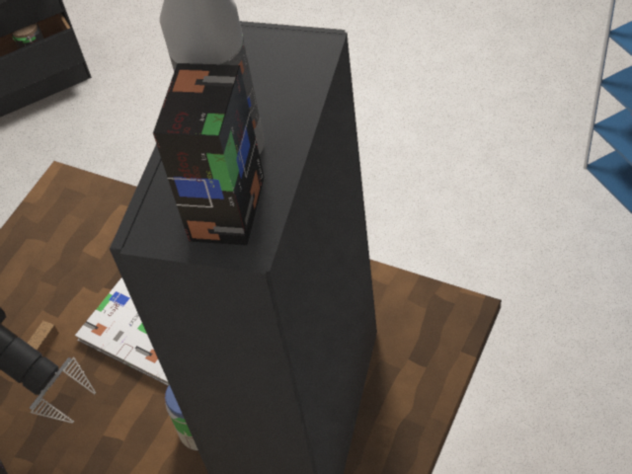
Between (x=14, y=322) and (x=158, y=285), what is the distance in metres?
0.864

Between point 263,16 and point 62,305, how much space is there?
1814 millimetres

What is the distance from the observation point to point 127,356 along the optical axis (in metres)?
1.749

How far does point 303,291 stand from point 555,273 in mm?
1631

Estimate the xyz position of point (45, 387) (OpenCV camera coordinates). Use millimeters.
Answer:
(-432, 241, 1606)

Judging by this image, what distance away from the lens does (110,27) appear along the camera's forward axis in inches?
136.25

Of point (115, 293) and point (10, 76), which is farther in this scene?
point (10, 76)

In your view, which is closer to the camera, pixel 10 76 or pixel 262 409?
pixel 262 409

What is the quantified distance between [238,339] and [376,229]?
5.605ft

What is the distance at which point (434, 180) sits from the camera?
289.6 centimetres

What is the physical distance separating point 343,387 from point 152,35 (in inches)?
86.88

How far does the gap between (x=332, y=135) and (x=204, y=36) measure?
0.294 meters

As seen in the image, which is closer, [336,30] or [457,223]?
[336,30]

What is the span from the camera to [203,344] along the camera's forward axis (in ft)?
3.784

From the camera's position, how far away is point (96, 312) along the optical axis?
181.4cm

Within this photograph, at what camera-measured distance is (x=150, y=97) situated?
3227mm

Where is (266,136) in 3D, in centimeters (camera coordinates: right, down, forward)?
(-5.6, -11.2, 112.0)

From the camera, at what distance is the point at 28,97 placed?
127.02 inches

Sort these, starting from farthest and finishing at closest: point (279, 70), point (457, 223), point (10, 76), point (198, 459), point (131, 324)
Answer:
point (10, 76) > point (457, 223) > point (131, 324) > point (198, 459) > point (279, 70)

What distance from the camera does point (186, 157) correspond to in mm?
930

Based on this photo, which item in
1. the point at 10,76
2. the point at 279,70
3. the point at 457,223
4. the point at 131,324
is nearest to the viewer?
the point at 279,70

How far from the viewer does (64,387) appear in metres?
1.744

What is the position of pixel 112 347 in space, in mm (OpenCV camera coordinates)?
(-359, 194, 1765)
